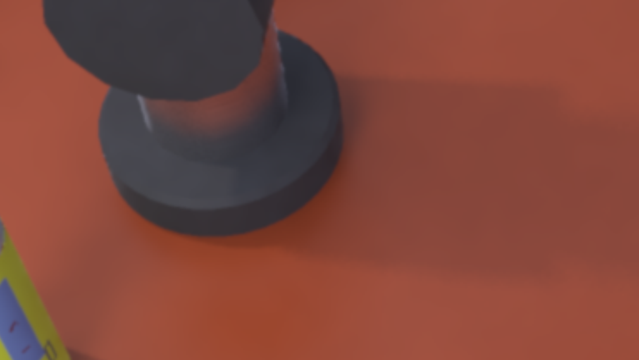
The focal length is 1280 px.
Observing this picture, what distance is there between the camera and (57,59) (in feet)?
2.728

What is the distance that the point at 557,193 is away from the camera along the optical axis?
72.8 cm

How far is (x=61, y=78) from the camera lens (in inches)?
32.31

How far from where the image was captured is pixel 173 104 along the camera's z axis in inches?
26.95

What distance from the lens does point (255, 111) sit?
703 mm
